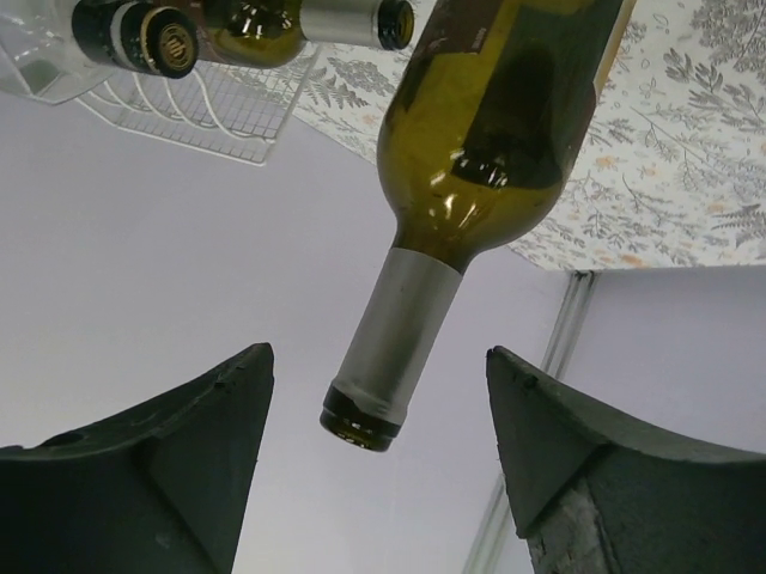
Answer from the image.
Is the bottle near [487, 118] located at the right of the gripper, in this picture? yep
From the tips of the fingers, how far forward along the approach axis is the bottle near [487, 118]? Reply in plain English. The approach depth from the fingertips to the bottle near [487, 118] is about 5.8 cm.
